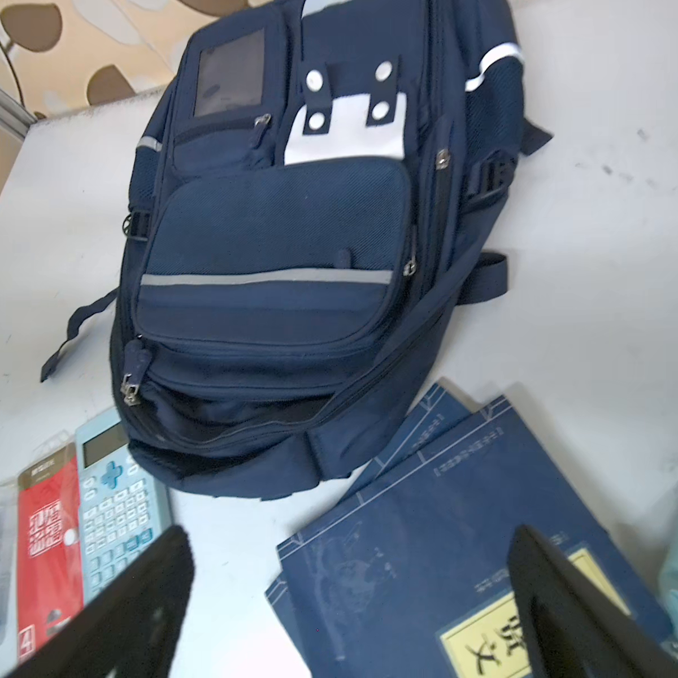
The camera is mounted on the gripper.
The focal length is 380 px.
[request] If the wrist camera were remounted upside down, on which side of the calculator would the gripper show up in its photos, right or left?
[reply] Left
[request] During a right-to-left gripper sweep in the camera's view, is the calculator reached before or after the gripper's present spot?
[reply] After
